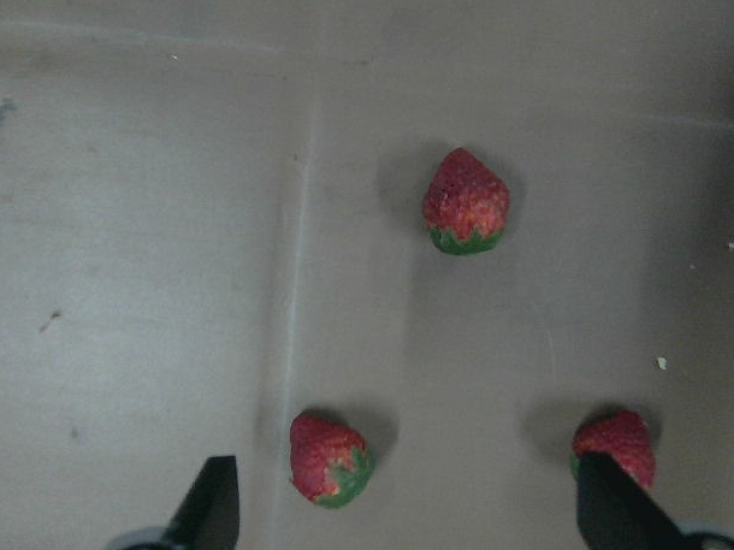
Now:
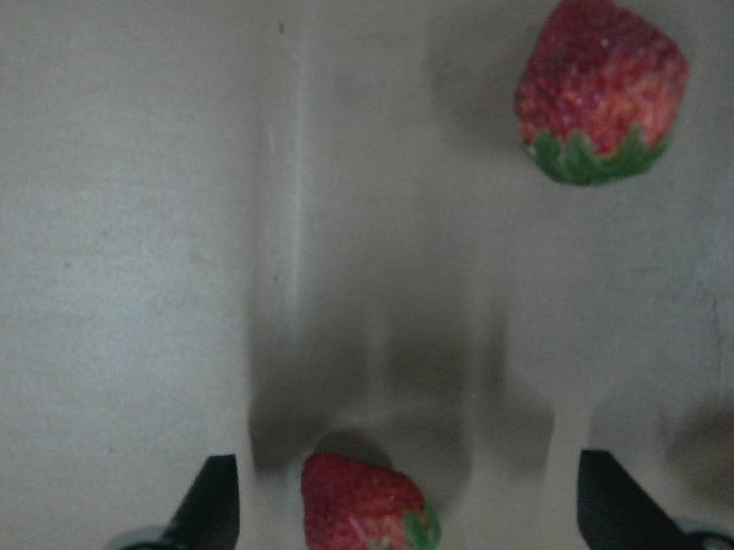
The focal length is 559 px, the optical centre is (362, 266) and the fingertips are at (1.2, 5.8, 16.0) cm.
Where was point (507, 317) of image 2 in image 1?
[422, 332]
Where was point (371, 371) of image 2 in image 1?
[338, 363]
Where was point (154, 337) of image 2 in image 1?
[204, 336]
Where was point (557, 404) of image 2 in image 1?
[452, 390]
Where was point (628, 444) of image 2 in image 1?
[497, 418]
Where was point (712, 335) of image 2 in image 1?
[546, 348]
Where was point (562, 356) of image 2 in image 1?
[455, 359]
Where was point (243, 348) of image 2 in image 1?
[259, 346]
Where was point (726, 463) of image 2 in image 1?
[559, 433]
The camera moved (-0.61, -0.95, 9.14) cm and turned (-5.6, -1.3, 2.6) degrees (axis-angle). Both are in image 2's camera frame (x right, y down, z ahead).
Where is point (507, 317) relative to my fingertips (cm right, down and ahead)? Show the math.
Same point in image 1: (422, 332)
Lens distortion: small
With the camera's turn undone = (422, 332) rotated by (5.6, 1.3, -2.6) degrees = (436, 274)
Disparity in x = 436 - 507 = -71 px
Pixels from centre = 436 - 362 = 74 px
Depth = (focal length * move right - pixels from centre * move ahead) / disparity = (559 * (-0.61) - 74 * 9.14) / (-71) = (-340.99 - 676.36) / (-71) = -1017.35 / (-71) = 14.3 cm
Right of the camera = (x - centre x) * depth / focal length = (507 - 362) * 14.3 / 559 = 3.7 cm
Down from the camera = (y - centre y) * depth / focal length = (317 - 266) * 14.3 / 559 = 1.3 cm
Offset = (right, down, depth) - fingertips = (3.7, 1.3, 14.3) - (1.2, 5.8, 16.0) = (2.5, -4.5, -1.7) cm
If I closed now, would that point be between the fingertips? no
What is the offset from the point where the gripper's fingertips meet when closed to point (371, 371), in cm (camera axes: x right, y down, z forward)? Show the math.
Same point in image 1: (338, 363)
Lens distortion: small
With the camera's turn undone = (338, 363) rotated by (5.6, 1.3, -2.6) degrees = (354, 308)
Disparity in y = 308 - 371 = -63 px
Pixels from centre = 308 - 266 = 42 px
Depth = (focal length * move down - pixels from centre * move ahead) / disparity = (559 * (-0.95) - 42 * 9.14) / (-63) = (-531.05 - 383.88) / (-63) = -914.93 / (-63) = 14.5 cm
Right of the camera = (x - centre x) * depth / focal length = (371 - 362) * 14.5 / 559 = 0.2 cm
Down from the camera = (y - centre y) * depth / focal length = (371 - 266) * 14.5 / 559 = 2.7 cm
Offset = (right, down, depth) - fingertips = (0.2, 2.7, 14.5) - (1.2, 5.8, 16.0) = (-1.0, -3.1, -1.5) cm
If I closed now, would that point be between the fingertips? no
